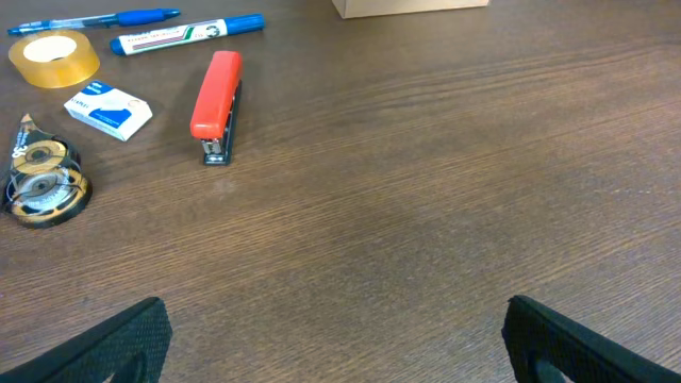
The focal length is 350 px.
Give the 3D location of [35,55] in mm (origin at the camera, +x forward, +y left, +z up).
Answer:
(270, 241, 108)

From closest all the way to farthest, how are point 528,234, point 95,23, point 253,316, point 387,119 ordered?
point 253,316 → point 528,234 → point 387,119 → point 95,23

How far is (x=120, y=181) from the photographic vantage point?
23.4cm

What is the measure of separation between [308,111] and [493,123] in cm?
16.2

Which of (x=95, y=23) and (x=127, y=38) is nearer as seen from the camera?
(x=127, y=38)

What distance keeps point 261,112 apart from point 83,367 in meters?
0.242

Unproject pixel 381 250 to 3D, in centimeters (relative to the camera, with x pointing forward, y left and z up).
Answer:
(22.3, -2.6, -3.7)

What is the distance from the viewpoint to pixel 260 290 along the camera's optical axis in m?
0.201

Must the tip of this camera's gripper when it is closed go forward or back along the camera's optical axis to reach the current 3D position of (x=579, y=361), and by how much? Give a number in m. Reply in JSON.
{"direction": "back", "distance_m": 0.027}

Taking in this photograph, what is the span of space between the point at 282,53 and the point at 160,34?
0.109 meters

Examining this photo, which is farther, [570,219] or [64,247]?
[570,219]

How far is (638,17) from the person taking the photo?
44.9cm

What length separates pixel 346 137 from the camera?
277 millimetres

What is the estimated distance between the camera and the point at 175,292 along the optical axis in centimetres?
19.6

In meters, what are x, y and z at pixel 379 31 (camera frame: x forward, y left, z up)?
(0.371, -0.041, 0.174)

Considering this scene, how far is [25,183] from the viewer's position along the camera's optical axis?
0.212 meters

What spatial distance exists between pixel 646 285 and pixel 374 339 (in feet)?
0.621

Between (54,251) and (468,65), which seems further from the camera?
(468,65)

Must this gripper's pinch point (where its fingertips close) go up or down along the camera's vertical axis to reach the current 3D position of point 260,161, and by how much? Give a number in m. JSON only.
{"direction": "up", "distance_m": 0.057}

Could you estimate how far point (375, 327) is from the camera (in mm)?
196

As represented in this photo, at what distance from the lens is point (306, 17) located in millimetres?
372

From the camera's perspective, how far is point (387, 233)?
0.758 feet

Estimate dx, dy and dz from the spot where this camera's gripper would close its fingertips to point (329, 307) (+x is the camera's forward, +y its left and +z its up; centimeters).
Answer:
(10.4, 0.6, -3.3)

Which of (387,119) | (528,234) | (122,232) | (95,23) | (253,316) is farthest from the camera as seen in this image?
(95,23)

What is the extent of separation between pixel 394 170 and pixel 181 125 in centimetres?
16.8

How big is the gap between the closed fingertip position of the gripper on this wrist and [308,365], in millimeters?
105

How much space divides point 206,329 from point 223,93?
152 millimetres
